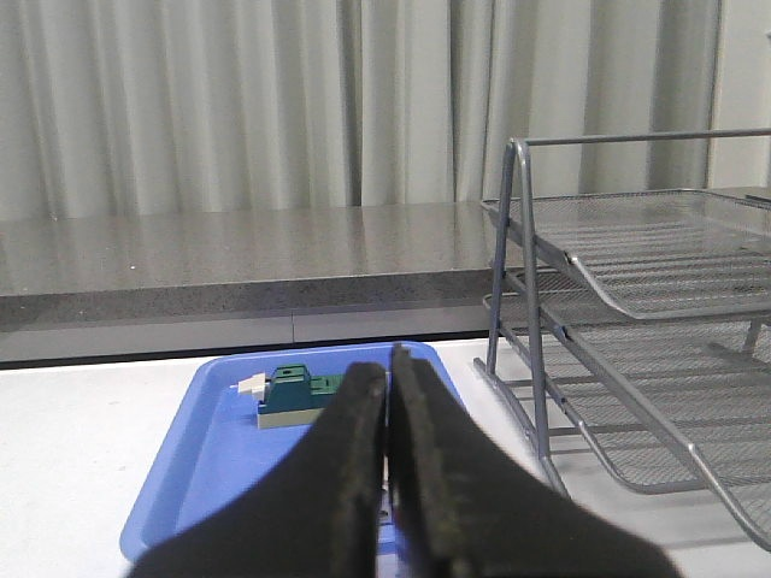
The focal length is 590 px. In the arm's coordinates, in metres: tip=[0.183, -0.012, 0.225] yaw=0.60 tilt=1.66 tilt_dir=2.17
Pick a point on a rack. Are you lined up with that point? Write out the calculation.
Rack: at (646, 307)
Where the gripper would land if lowered vertically: below the image
Offset right in the image ≈ 0.183 m
Offset up in the image ≈ 0.284 m
Image right, in the arm's axes = (cos(yaw), sin(yaw)) = (cos(0.60), sin(0.60)) = (0.825, 0.565)
Image up, in the arm's axes = (-sin(yaw), cos(yaw)) = (-0.565, 0.825)
Move = offset right · image right + offset up · image up = 0.183 · (0.825, 0.565) + 0.284 · (-0.565, 0.825) = (-0.009, 0.338) m
Goal = tip + move = (0.183, -0.012) + (-0.009, 0.338) = (0.174, 0.326) m
Length of the move = √((-0.009)² + 0.338²) = 0.338 m
Lined up (within 0.02 m)? 0.338 ≥ 0.02, so no
